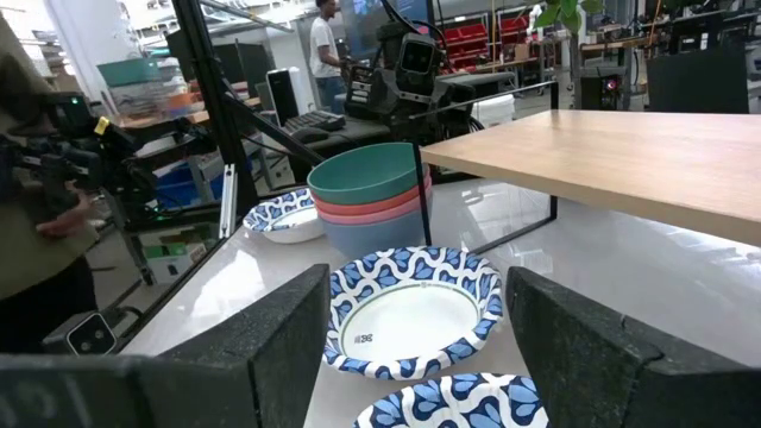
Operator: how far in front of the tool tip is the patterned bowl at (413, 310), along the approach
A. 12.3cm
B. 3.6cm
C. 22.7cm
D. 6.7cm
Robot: C. 22.7cm
